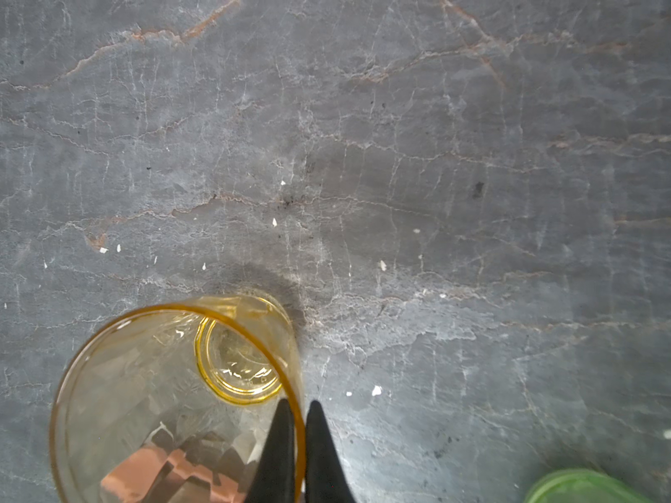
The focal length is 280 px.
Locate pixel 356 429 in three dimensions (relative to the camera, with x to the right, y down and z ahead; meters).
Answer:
(0.011, 0.099, 0.171)

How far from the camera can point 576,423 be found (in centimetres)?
16.0

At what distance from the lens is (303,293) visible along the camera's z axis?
17.7 centimetres

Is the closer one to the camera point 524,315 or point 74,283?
point 524,315

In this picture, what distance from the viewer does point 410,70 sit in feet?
0.571

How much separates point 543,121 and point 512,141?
17 mm

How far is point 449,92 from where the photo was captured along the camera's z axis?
0.562 ft

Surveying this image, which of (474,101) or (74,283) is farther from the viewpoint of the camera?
(74,283)

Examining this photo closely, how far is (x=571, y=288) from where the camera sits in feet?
0.533

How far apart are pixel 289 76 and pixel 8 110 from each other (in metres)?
0.251

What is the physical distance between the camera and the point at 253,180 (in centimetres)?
18.2

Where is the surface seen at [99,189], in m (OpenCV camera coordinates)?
(-0.181, -0.045, 0.196)

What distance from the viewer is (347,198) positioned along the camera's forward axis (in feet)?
0.576

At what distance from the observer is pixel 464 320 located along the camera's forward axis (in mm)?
167

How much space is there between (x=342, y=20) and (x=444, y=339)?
192 millimetres

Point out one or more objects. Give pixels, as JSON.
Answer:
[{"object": "short amber glass", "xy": [143, 392]}]

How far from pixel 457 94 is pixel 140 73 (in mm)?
219
